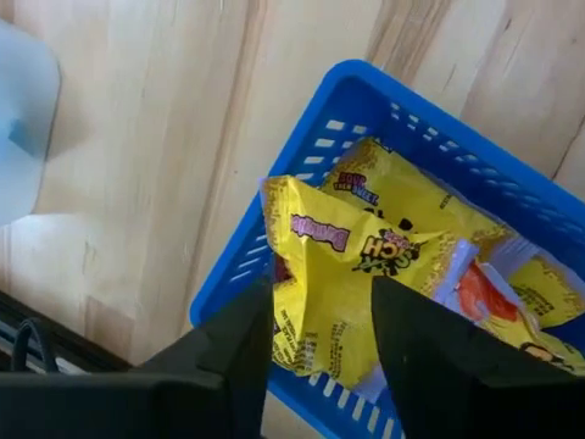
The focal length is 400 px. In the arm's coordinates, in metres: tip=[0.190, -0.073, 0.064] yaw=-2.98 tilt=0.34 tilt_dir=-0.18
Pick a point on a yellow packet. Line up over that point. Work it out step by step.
Yellow packet: at (339, 248)
Where the gripper would land: (341, 263)
Error right in the picture ≈ -0.001 m
Error up in the picture ≈ 0.005 m
Picture right, in the arm's axes = (cos(yaw), sin(yaw)) = (cos(-2.98), sin(-2.98)) = (-0.987, -0.161)
Picture up, in the arm's axes = (-sin(yaw), cos(yaw)) = (0.161, -0.987)
Move = error right × picture right + error up × picture up = -0.001 × (-0.987, -0.161) + 0.005 × (0.161, -0.987) = (0.002, -0.005) m
New position = tip + move = (0.190, -0.073) + (0.002, -0.005) = (0.192, -0.078) m
Distance to move = √(0.002² + (-0.005)²) = 0.005 m
Lined up before the move (within 0.02 m)? 0.005 < 0.02, so yes
